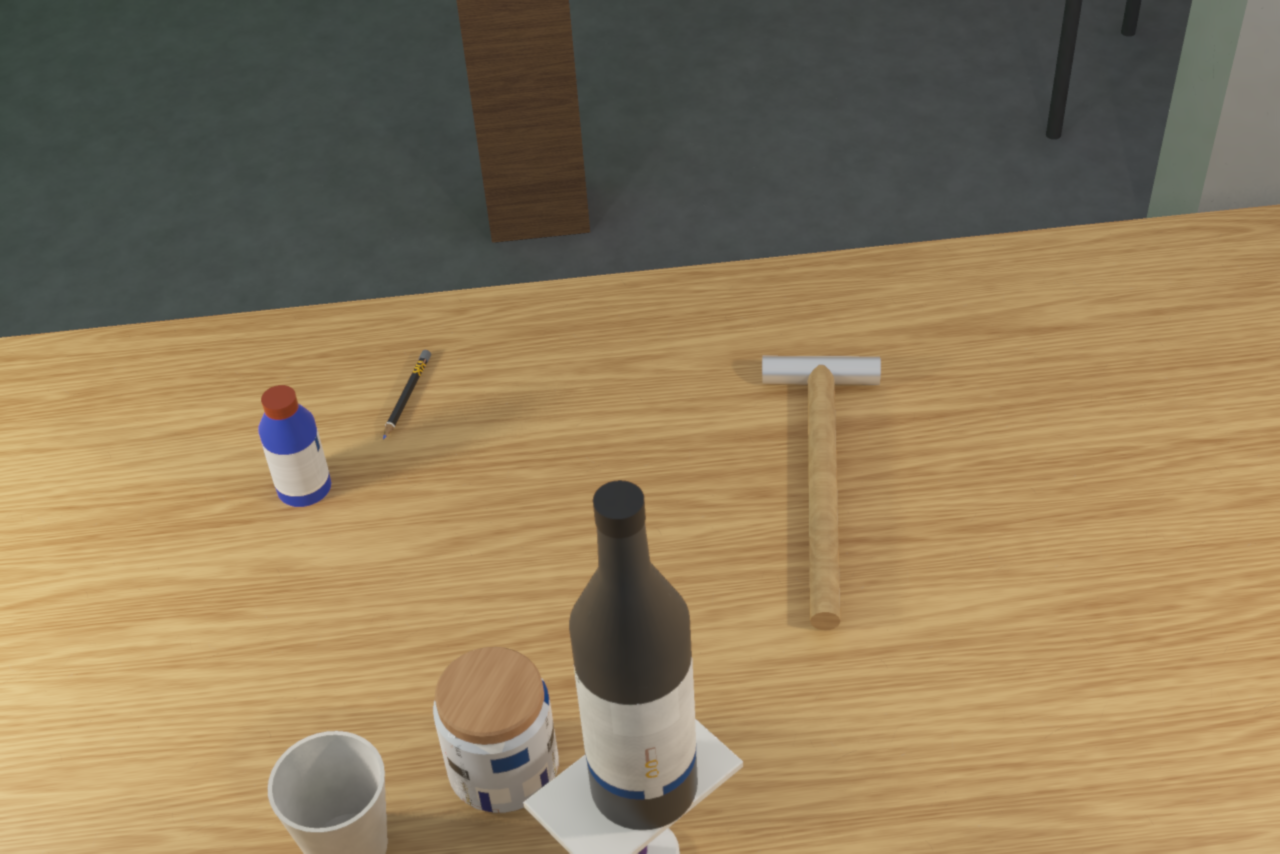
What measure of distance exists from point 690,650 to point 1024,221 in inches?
80.92

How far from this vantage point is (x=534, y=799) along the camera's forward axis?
1187 mm

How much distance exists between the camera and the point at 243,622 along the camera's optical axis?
1.440 m

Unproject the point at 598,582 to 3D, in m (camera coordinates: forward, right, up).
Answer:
(1.020, -0.025, -0.094)

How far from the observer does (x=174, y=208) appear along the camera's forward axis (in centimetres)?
310.4

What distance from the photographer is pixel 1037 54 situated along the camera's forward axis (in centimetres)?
330.4

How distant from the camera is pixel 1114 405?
1566 mm

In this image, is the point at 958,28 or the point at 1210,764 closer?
the point at 1210,764

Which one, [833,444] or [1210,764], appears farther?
[833,444]

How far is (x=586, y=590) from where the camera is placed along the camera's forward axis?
103.8 cm

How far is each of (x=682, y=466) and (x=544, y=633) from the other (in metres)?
0.219

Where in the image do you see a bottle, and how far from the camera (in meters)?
(293, 448), 1.475 meters

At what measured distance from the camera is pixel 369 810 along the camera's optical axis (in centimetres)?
120.2

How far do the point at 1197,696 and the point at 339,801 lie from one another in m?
0.676

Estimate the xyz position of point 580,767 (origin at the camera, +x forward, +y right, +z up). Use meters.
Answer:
(1.203, -0.042, -0.242)

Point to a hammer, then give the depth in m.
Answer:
(822, 463), 1.499 m

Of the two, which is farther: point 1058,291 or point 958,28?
point 958,28

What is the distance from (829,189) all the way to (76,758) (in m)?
1.992

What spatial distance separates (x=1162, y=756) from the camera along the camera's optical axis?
1304 millimetres
